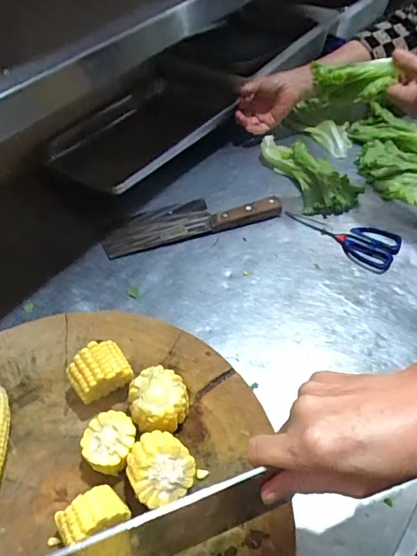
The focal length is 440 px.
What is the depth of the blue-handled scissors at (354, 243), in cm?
69.9
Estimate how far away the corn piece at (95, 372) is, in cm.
44.4
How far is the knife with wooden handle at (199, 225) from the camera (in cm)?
71.6
